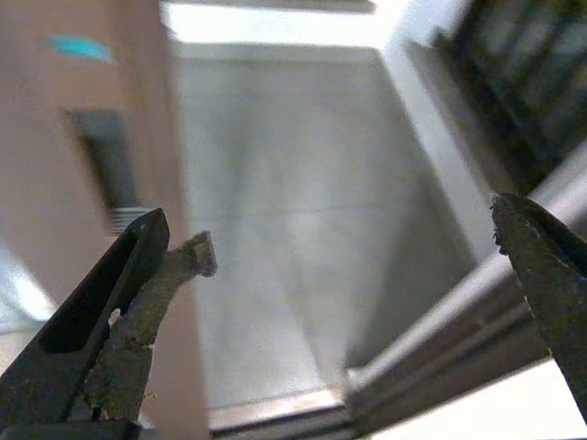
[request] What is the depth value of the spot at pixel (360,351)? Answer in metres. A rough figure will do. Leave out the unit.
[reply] 1.2
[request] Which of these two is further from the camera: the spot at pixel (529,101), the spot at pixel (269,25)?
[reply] spot at pixel (269,25)
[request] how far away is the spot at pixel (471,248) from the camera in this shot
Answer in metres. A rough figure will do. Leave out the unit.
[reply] 1.4
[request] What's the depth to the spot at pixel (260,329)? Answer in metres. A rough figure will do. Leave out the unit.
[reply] 1.2
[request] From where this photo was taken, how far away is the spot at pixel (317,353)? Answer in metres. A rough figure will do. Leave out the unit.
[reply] 1.2
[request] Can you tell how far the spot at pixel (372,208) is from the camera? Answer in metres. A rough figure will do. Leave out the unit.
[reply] 1.5
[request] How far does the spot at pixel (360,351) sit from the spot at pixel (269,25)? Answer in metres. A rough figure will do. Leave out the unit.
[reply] 1.3
